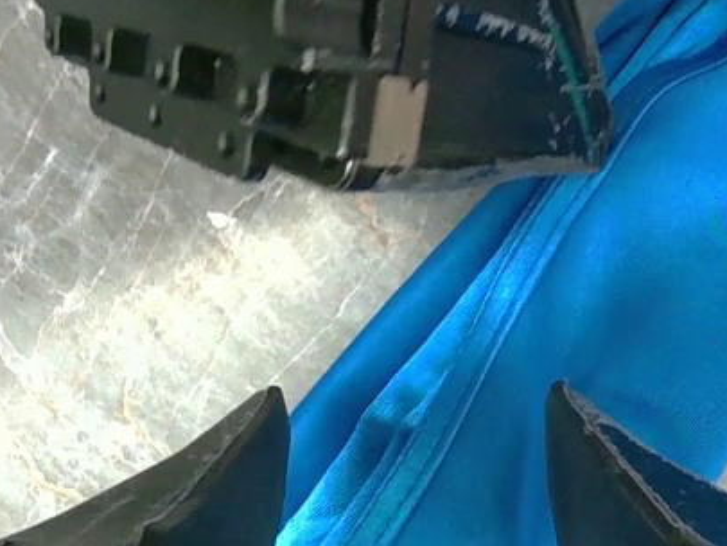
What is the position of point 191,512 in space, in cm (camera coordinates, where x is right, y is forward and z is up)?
(-2.0, 9.0, -2.8)

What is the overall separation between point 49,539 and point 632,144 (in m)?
0.134

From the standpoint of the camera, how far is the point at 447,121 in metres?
0.126

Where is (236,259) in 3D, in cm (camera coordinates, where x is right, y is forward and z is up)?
(-3.0, 19.1, 0.3)

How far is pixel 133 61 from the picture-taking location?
112mm

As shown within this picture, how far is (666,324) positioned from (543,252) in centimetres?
3.0

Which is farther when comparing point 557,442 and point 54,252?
point 54,252

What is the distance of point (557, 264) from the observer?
0.165 meters

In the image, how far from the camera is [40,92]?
0.199 meters

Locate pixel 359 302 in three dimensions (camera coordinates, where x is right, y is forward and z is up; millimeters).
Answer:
(-1, 187, -7)

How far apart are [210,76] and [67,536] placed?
5.5 centimetres

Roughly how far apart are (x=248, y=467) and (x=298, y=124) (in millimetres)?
57

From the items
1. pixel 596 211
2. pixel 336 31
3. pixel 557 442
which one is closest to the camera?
pixel 336 31

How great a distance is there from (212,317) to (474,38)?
0.100 metres

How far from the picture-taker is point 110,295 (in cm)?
19.7

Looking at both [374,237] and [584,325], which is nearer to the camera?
[584,325]

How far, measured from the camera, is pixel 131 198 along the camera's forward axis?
195 mm

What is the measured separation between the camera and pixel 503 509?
168mm

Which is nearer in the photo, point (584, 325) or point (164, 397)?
point (584, 325)

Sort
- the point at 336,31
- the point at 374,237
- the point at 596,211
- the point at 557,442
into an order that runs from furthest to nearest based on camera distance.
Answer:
the point at 374,237 → the point at 596,211 → the point at 557,442 → the point at 336,31

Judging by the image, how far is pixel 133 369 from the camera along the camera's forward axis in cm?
19.7

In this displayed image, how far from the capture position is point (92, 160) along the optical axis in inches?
7.75

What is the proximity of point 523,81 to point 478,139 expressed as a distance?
0.56 inches
